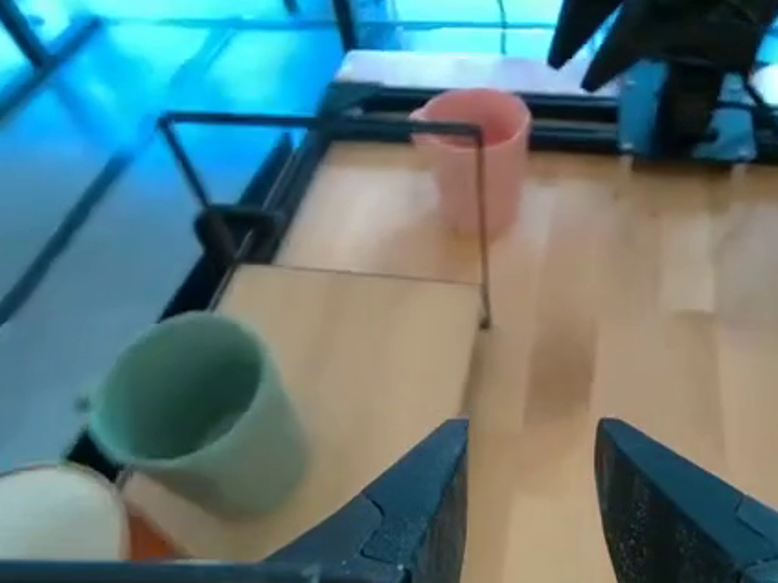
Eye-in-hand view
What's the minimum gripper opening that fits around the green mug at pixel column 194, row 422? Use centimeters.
About 11.2 centimeters across.

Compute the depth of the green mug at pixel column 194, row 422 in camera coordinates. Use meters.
Depth: 0.348 meters.

